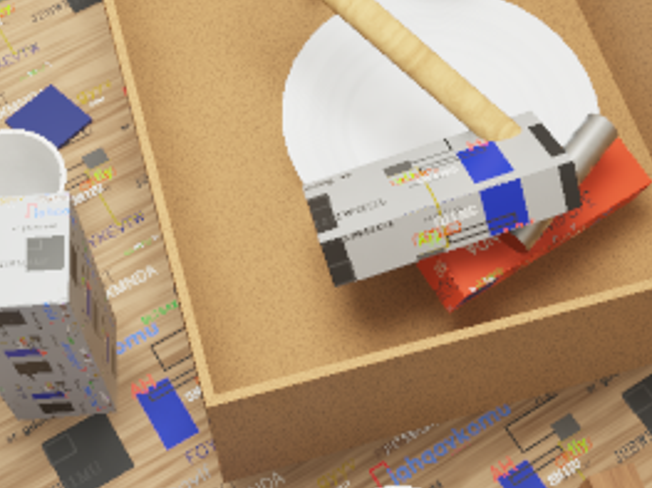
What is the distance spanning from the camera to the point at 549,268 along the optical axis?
881mm

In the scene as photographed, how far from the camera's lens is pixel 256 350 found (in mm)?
847

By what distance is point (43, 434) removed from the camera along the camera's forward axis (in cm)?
81.9

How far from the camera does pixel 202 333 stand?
2.794 ft

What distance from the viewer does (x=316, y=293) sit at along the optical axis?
868 mm

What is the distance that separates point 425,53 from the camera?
2.592ft

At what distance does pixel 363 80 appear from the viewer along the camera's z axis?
0.95m

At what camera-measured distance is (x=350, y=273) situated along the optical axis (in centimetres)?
75.9
